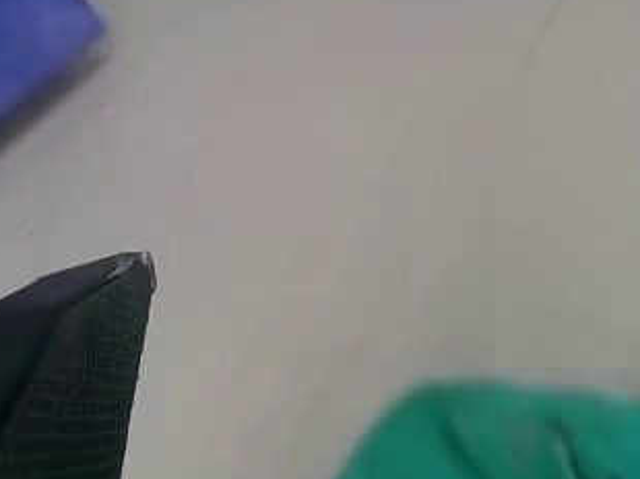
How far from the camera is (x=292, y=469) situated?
26.6 centimetres

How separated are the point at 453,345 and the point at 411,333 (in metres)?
0.016

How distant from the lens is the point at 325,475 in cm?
26.2

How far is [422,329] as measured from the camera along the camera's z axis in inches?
11.55

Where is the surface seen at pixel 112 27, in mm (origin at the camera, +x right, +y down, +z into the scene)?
(-119, -122, 470)

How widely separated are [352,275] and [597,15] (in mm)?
197

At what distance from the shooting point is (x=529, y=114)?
1.175 feet

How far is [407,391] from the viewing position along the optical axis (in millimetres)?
277

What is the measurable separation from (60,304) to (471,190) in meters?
0.269

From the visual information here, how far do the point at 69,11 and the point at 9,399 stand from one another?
370 millimetres

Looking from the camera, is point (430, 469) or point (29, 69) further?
point (29, 69)

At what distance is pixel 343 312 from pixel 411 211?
5.5 centimetres

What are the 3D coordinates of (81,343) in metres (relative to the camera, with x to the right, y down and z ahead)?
(-0.023, 0.010, 0.081)

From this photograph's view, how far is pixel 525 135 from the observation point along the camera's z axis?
350mm

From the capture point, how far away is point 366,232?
1.081 ft

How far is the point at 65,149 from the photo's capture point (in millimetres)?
403

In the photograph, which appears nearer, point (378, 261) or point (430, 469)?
point (430, 469)

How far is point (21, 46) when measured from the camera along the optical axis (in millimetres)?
386

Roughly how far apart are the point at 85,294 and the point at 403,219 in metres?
0.252

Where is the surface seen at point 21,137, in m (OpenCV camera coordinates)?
(-0.149, -0.052, 0.416)
